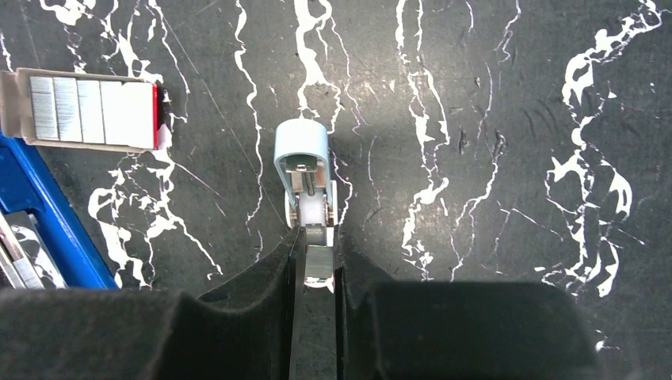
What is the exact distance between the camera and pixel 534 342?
0.100 feet

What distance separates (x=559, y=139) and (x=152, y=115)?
22.9 centimetres

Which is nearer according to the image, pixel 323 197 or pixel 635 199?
pixel 323 197

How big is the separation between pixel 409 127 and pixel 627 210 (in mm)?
143

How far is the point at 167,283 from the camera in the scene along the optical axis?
0.217 meters

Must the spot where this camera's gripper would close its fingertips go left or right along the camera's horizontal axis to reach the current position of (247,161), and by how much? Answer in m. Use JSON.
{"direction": "left", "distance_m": 0.044}

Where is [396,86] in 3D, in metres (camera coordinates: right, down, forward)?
(0.034, -0.060, 0.193)

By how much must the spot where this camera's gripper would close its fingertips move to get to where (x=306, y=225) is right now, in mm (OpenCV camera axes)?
(-9, 0, 38)

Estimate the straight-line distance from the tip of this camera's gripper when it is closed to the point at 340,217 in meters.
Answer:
0.060

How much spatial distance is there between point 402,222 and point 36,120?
0.217 m

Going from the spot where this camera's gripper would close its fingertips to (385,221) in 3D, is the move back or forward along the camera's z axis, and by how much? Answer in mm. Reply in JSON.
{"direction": "forward", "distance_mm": 59}

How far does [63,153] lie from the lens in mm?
202

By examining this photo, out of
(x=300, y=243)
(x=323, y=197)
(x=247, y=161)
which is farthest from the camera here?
(x=247, y=161)

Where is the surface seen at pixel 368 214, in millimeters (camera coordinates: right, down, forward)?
(19, 13, 208)

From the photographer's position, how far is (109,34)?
0.189 metres

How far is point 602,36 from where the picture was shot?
0.616ft

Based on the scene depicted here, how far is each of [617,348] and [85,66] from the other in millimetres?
372

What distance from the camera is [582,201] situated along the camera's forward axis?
0.205 metres

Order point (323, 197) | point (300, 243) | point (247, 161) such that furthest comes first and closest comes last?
point (247, 161), point (323, 197), point (300, 243)

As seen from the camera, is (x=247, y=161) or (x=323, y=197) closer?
(x=323, y=197)

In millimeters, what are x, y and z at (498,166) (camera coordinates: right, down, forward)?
(96, -16, 202)

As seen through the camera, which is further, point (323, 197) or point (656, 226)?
point (656, 226)

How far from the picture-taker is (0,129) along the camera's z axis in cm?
18.0

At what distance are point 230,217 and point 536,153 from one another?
18.6cm

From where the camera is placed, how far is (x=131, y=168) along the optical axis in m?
0.203

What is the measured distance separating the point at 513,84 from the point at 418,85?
0.177ft

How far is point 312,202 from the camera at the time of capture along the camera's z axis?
0.183m
